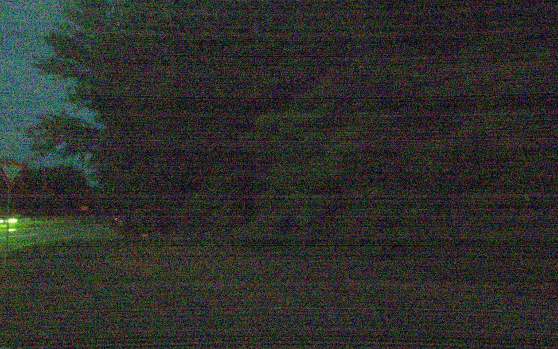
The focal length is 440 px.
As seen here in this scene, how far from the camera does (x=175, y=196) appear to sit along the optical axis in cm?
1436

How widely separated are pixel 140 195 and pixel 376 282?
10.8 meters

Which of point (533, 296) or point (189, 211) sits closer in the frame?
point (533, 296)

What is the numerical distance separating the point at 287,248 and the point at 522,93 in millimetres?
5919

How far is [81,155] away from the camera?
72.6 ft

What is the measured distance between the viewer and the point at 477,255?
20.2 feet

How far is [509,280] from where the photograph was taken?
5.98 meters

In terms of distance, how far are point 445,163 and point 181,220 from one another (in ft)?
31.0

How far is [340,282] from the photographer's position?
741 cm

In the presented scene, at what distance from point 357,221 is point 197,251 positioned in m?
5.01

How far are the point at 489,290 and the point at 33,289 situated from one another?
26.6ft

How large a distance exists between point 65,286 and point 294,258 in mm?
4827

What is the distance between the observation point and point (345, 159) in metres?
8.20

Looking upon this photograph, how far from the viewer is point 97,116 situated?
54.7 ft

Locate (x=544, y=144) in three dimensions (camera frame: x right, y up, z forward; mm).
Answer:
(3559, 378, 5815)

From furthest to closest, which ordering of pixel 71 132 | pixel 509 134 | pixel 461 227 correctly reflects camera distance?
pixel 71 132 → pixel 461 227 → pixel 509 134

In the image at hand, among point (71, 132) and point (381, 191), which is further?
point (71, 132)

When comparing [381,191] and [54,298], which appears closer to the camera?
[381,191]

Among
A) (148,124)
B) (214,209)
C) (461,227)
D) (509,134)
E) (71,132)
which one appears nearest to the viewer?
(509,134)

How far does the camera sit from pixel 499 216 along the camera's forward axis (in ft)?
19.7

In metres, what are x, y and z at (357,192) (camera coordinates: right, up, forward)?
(1.38, -0.32, 7.66)

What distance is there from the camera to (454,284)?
6.49m

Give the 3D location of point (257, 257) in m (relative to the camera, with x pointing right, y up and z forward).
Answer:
(-0.47, -1.77, 9.48)
